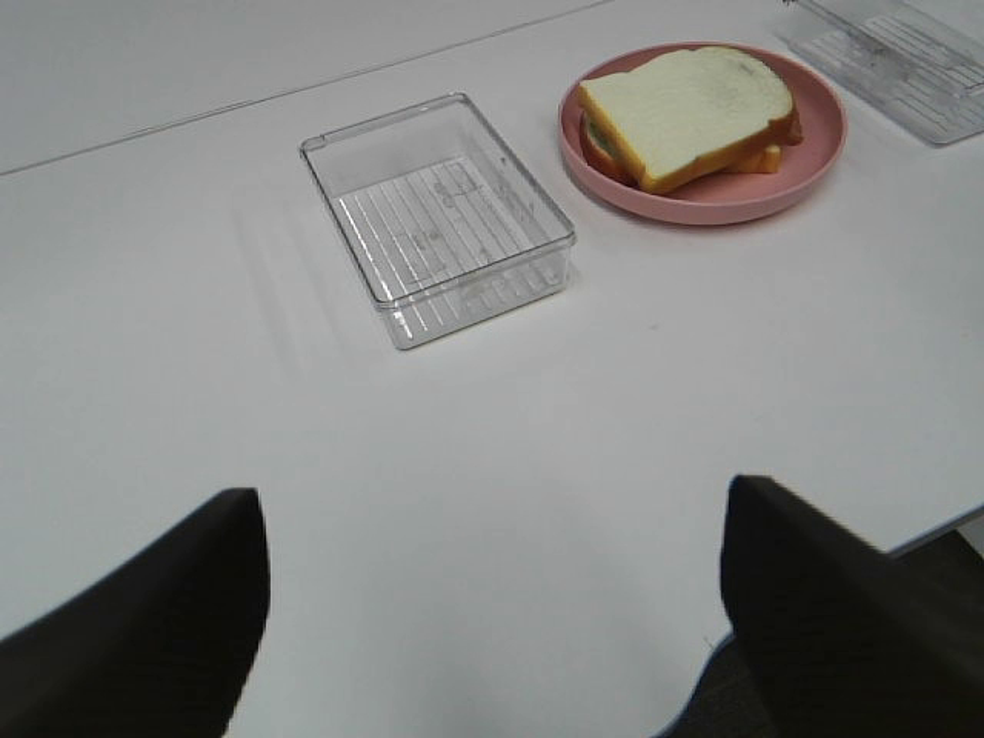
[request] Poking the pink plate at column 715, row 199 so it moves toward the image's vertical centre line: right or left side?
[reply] right
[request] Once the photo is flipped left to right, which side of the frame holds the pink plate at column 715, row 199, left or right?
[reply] left
